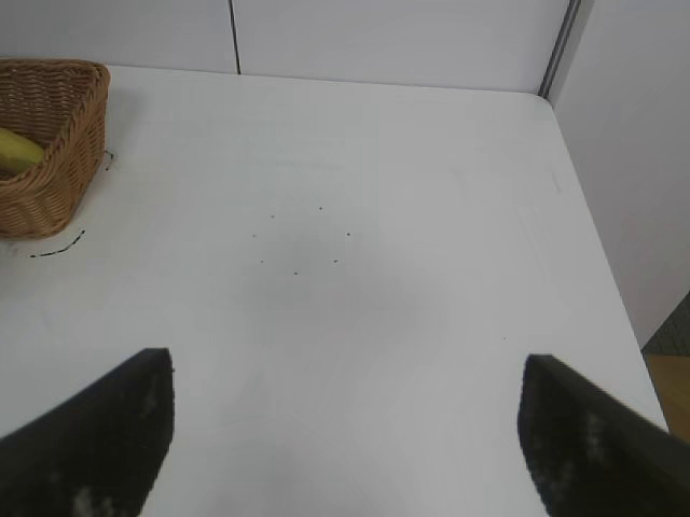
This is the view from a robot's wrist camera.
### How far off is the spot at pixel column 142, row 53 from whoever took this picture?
690 millimeters.

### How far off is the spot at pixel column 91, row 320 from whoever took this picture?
431 millimeters.

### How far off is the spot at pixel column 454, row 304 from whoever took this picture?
448 millimeters.

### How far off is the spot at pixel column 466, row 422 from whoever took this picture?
376 millimeters.

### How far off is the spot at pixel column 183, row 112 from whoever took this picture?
641 millimeters.

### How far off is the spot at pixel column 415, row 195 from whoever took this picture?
543 millimeters.

